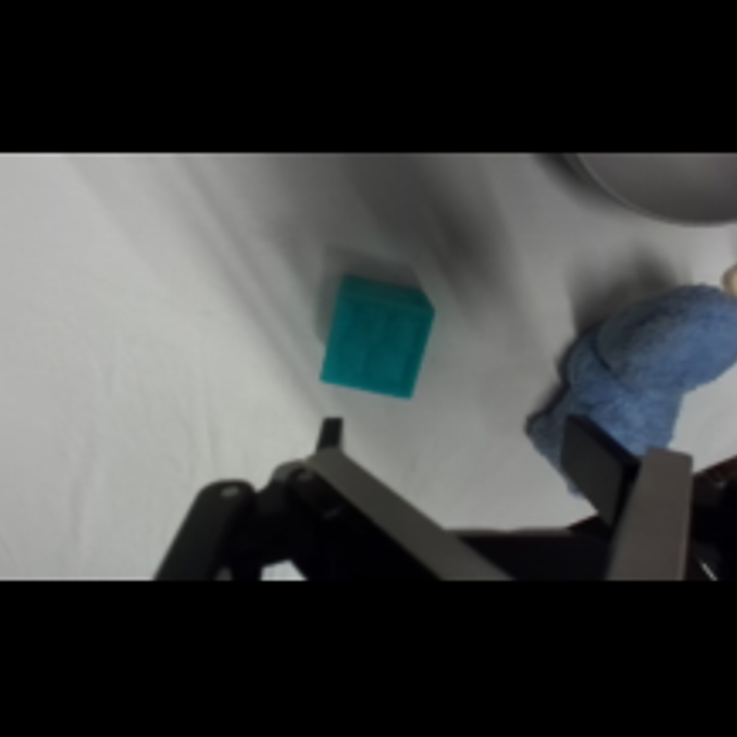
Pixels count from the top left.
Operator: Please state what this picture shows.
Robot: The picture shows a teal cube, a bundled blue fabric item and part of a grey rounded object on a white surface, with a robotic gripper in the foreground.
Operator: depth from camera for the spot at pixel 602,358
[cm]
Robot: ~25.3 cm.
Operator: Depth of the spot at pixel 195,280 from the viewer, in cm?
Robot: ~26.8 cm.
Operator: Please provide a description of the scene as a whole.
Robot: A teal cube sits near the centre of a pale surface, with a crumpled, fuzzy blue item to its right. Part of a rounded grey object, resembling a bowl or pan, is visible in the upper right corner. The dark and grey parts of a gripper extend into view along the bottom, and soft shadows fall across the surface.
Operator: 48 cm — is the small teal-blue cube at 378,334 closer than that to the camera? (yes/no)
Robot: Yes.
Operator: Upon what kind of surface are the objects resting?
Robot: A plain white surface.
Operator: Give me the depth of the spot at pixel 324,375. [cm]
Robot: ~24.3 cm.
